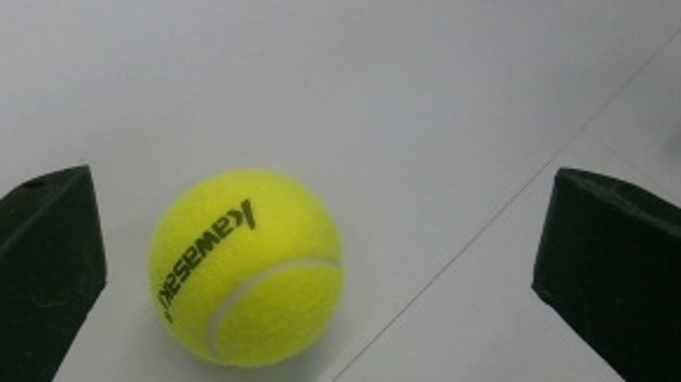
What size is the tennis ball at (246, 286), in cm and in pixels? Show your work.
True size ≈ 6.1 cm
Edge pixels: (246, 169), (246, 366)
Size in the image = 366 − 169 = 197 px
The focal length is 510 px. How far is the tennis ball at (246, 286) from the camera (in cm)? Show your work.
Depth = focal length × true size / size in the image = 510 × 6.1 / 197 = 15.8 cm
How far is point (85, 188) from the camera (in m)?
0.090
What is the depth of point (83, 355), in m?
0.184
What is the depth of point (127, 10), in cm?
27.2
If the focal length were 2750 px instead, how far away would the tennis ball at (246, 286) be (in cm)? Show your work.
Depth = focal length × true size / size in the image = 2750 × 6.1 / 197 = 85.2 cm
